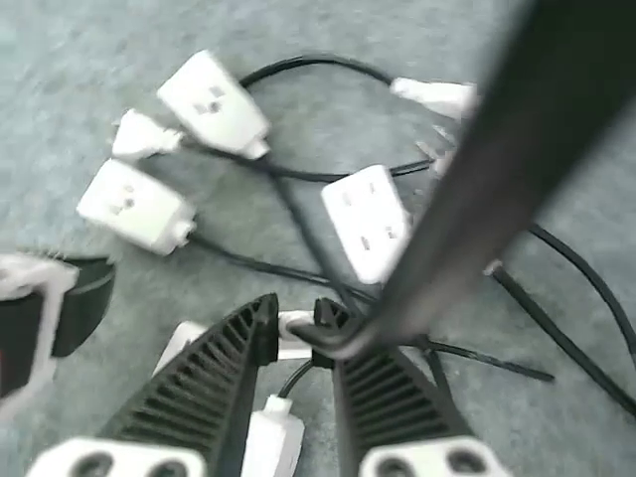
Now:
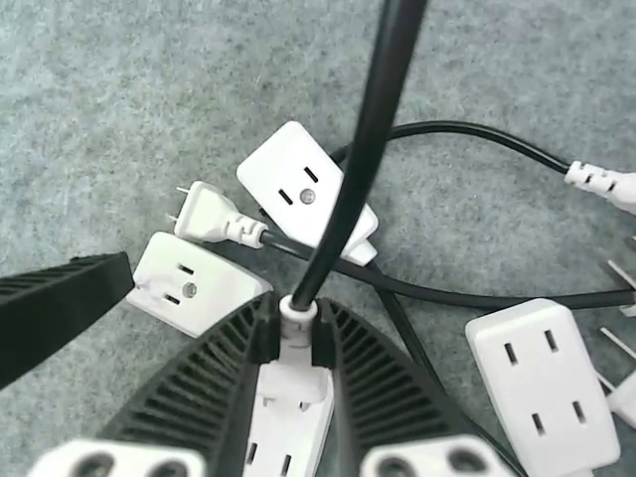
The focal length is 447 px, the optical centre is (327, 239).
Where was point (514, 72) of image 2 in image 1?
[366, 20]
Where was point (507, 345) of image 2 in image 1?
[343, 195]
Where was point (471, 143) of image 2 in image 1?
[336, 71]
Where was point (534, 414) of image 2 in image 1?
[362, 237]
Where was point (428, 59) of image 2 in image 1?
[307, 12]
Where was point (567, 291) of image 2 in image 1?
[396, 165]
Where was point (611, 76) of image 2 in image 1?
[430, 20]
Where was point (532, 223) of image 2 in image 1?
[376, 124]
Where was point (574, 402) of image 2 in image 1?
[388, 228]
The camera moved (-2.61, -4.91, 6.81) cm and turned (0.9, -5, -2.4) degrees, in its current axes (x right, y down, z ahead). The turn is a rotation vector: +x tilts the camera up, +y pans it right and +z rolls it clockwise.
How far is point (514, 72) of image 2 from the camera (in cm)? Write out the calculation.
Match in image 1: (366, 20)
Lens distortion: small
Corrected for the turn = (366, 20) rotated by (-0.9, 5, 2.4) degrees = (414, 29)
Disparity in x = 414 − 514 = -100 px
Pixels from centre = 414 − 327 = 87 px
Depth = (focal length × move right − pixels from centre × move ahead) ÷ disparity = (447 × (-2.61) − 87 × 6.81) ÷ (-100) = (-1166.67 − 592.47) ÷ (-100) = -1759.14 ÷ (-100) = 17.6 cm
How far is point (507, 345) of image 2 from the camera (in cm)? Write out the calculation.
Match in image 1: (343, 195)
Lens distortion: small
Corrected for the turn = (343, 195) rotated by (-0.9, 5, 2.4) degrees = (384, 203)
Disparity in y = 203 − 345 = -142 px
Pixels from centre = 203 − 239 = -36 px
Depth = (focal length × move down − pixels from centre × move ahead) ÷ disparity = (447 × (-4.91) − (-36) × 6.81) ÷ (-142) = (-2194.77 − (-245.16)) ÷ (-142) = -1949.61 ÷ (-142) = 13.7 cm
